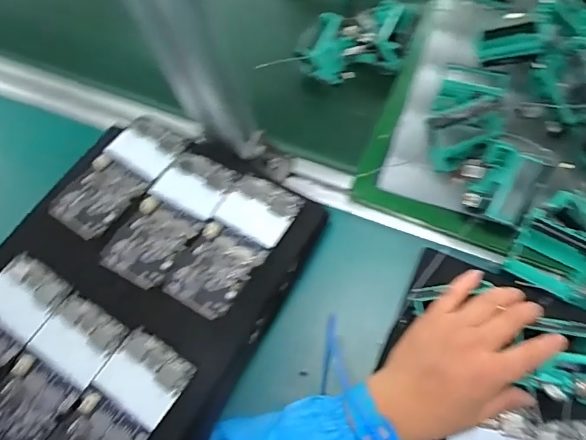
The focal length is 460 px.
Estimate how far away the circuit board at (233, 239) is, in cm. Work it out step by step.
Edge pixels: (277, 186), (188, 306)
True size ≈ 13.5 cm
Size in the image = √((277 - 188)² + (306 - 186)²) = 149 px
Depth = focal length · true size / size in the image = 460 · 13.5 / 149 = 41.7 cm
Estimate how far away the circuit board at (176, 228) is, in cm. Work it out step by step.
Edge pixels: (213, 161), (122, 277)
True size ≈ 13.7 cm
Size in the image = √((213 - 122)² + (277 - 161)²) = 147 px
Depth = focal length · true size / size in the image = 460 · 13.7 / 147 = 42.9 cm
